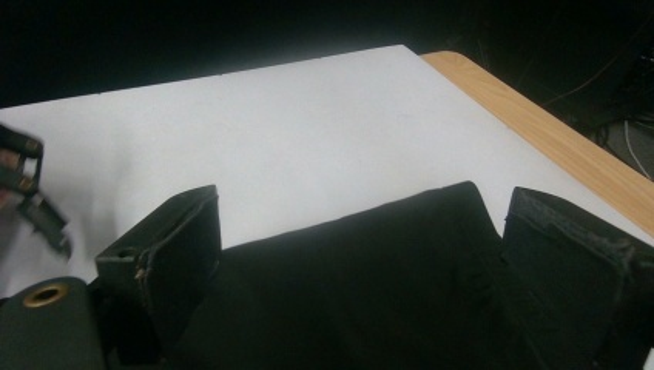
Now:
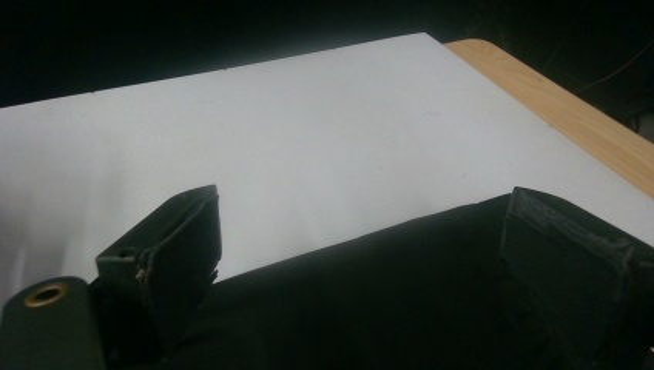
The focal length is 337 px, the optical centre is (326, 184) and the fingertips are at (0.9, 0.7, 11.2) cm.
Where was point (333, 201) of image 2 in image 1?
[316, 188]
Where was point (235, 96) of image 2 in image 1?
[231, 98]
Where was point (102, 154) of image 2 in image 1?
[110, 148]
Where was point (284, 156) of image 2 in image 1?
[275, 151]
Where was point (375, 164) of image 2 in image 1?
[354, 158]
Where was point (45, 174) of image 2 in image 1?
[58, 166]
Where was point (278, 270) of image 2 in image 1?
[268, 245]
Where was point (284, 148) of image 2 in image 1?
[275, 144]
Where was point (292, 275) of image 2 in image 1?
[279, 248]
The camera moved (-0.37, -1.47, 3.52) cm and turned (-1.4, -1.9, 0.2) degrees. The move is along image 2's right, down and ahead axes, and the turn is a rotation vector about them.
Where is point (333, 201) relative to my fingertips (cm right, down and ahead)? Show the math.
In image 1: (316, 188)
Lens distortion: small
With the camera's turn undone = (316, 188) rotated by (1.4, 1.9, -0.2) degrees = (327, 180)
Disparity in y = 180 - 201 = -21 px
Pixels from centre = 180 - 184 = -4 px
Depth = (focal length * move down - pixels from centre * move ahead) / disparity = (337 * (-1.47) - (-4) * 3.52) / (-21) = (-495.39 - (-14.08)) / (-21) = -481.31 / (-21) = 22.9 cm
Right of the camera = (x - centre x) * depth / focal length = (333 - 326) * 22.9 / 337 = 0.5 cm
Down from the camera = (y - centre y) * depth / focal length = (201 - 184) * 22.9 / 337 = 1.2 cm
From the fingertips = (right, down, depth) - fingertips = (0.5, 1.2, 22.9) - (0.9, 0.7, 11.2) = (-0.4, 0.5, 11.7) cm
If I closed now, would that point be between the fingertips? no
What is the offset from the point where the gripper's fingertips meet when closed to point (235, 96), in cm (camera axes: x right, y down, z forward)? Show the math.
In image 1: (231, 98)
Lens distortion: small
With the camera's turn undone = (231, 98) rotated by (1.4, 1.9, -0.2) degrees = (242, 90)
Disparity in x = 242 - 235 = 7 px, too small to triangulate
Depth by eye ~ 32.0 cm
Right of the camera = (x - centre x) * depth / focal length = (235 - 326) * 32.0 / 337 = -8.6 cm
Down from the camera = (y - centre y) * depth / focal length = (96 - 184) * 32.0 / 337 = -8.4 cm
From the fingertips = (right, down, depth) - fingertips = (-8.6, -8.4, 32.0) - (0.9, 0.7, 11.2) = (-9.5, -9.1, 20.8) cm
If I closed now, would that point be between the fingertips? no
